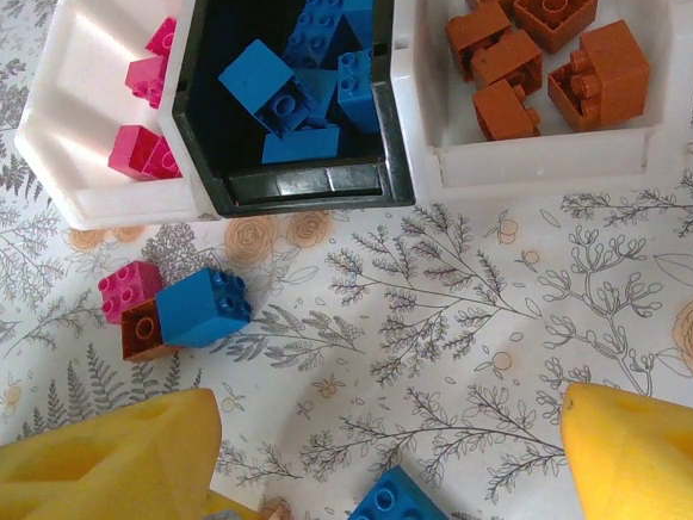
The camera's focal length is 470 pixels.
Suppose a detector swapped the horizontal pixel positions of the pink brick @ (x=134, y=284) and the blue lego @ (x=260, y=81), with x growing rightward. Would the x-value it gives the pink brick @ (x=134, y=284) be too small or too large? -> too large
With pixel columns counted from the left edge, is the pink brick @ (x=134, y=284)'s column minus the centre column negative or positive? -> negative
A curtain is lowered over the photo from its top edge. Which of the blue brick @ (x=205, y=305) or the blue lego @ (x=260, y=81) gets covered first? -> the blue lego
